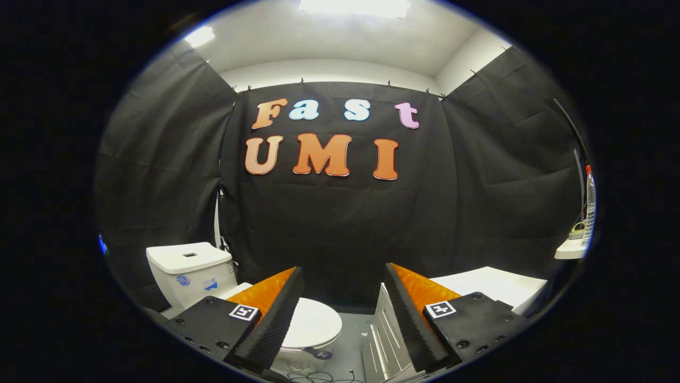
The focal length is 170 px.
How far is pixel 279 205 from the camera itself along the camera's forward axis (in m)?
1.113

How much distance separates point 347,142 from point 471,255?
1.291 meters

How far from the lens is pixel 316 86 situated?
3.752 ft

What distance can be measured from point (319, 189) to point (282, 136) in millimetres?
529

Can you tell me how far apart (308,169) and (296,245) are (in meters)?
0.591

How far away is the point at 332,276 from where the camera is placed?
108.5 cm

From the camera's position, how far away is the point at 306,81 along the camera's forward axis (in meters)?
1.280

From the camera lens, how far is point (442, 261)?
105.6 centimetres

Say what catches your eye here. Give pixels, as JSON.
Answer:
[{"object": "clear bottle", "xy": [589, 205]}, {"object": "small shelf", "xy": [571, 249]}]

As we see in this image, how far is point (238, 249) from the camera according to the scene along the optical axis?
3.808 feet

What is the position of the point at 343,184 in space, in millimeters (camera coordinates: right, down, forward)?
(-12, -100, 1100)

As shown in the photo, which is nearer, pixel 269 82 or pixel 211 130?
pixel 211 130

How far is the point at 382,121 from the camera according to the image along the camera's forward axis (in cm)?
109.5

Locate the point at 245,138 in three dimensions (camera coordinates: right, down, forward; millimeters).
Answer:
(-806, -551, 1150)

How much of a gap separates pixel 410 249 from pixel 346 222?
477 mm

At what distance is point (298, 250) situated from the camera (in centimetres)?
110.7
